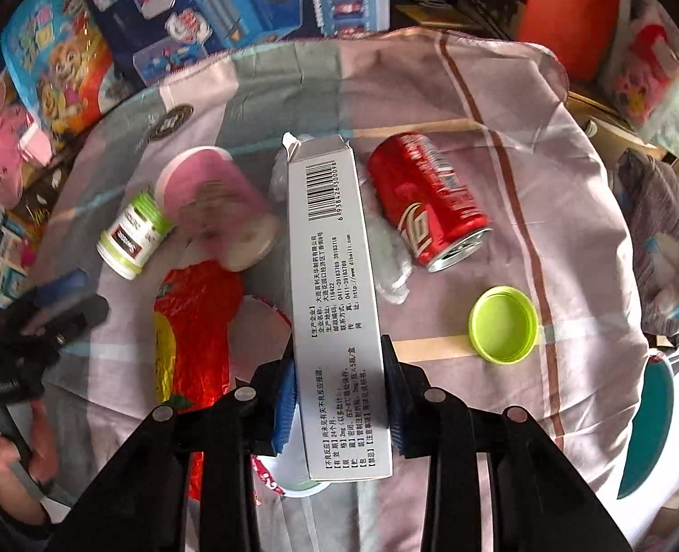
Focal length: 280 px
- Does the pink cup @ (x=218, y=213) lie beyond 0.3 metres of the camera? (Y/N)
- N.
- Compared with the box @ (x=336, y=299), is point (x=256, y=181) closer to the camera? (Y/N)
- N.
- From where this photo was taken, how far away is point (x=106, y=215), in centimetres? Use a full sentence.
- Point (x=106, y=215) appears at a camera distance of 25.8 centimetres.
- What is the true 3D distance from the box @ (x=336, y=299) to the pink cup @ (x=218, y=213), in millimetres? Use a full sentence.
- The estimated distance from the pink cup @ (x=218, y=213) to the box @ (x=336, y=299) is 123 millimetres.
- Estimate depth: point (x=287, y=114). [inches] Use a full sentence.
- Point (x=287, y=114) is at a depth of 10.6 inches.
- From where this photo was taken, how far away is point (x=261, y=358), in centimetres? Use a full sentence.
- Point (x=261, y=358) lies at roughly 16.2 centimetres from the camera.
